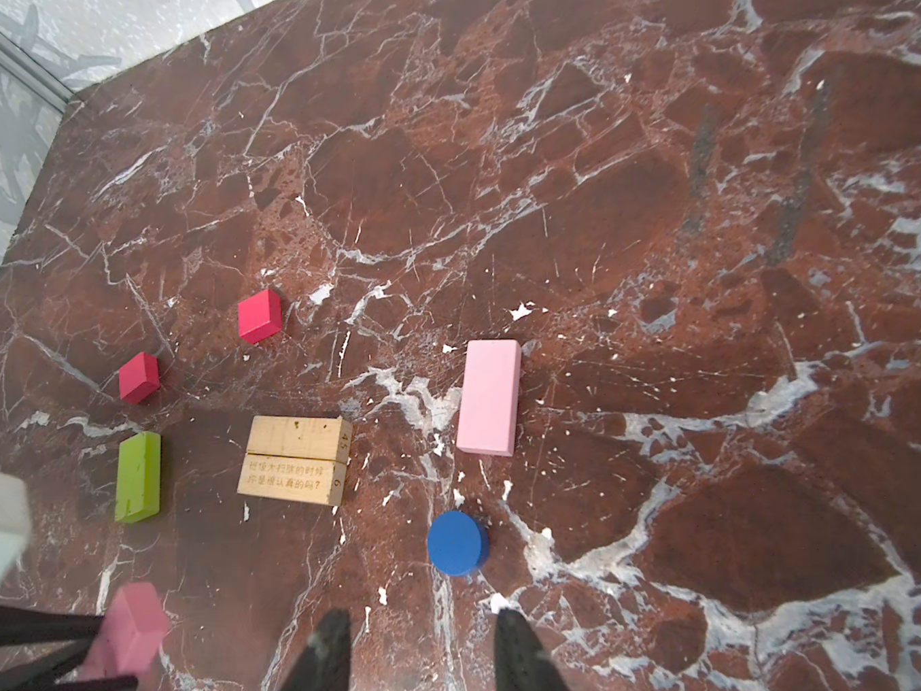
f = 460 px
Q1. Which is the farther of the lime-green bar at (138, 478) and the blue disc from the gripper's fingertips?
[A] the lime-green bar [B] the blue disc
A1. A

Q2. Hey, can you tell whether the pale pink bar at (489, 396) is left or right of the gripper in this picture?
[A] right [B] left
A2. A

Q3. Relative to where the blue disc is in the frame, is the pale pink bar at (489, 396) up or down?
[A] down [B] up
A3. B

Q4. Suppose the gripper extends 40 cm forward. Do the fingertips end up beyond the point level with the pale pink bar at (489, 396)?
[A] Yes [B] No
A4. A

